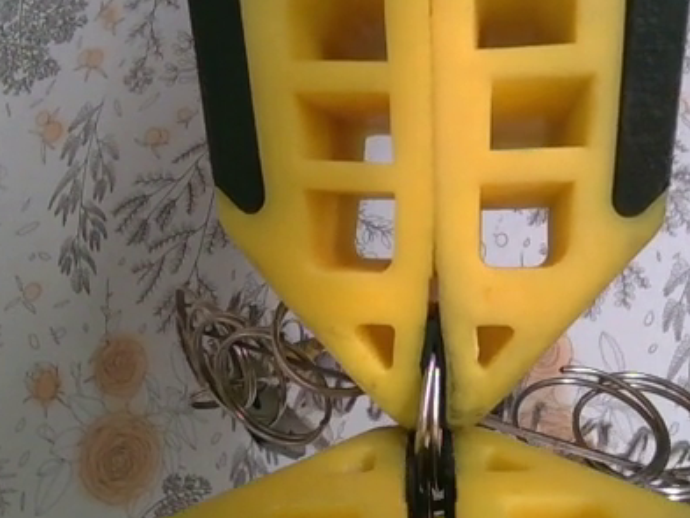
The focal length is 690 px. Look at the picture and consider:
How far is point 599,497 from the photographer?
0.069 metres

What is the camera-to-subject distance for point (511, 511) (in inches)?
2.77

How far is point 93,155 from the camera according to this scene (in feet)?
1.249

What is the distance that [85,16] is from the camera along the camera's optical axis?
407 millimetres

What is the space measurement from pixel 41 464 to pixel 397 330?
0.310 metres

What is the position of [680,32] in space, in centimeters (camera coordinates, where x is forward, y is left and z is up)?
(6.6, -3.5, 2.3)

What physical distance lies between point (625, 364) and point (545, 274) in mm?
241

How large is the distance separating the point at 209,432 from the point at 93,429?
2.26 inches

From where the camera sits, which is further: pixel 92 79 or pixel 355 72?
pixel 92 79

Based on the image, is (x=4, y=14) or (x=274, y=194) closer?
(x=274, y=194)

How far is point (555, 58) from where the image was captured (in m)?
0.068

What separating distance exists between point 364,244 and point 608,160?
26.0 cm

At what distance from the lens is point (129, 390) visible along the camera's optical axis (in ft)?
1.122

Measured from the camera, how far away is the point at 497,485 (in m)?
0.073

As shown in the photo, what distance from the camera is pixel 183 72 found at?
1.254 ft

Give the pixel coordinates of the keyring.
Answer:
[429, 434]

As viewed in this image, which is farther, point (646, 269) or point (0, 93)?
point (0, 93)

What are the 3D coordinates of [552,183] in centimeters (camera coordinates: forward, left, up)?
(7.4, -2.3, 0.8)
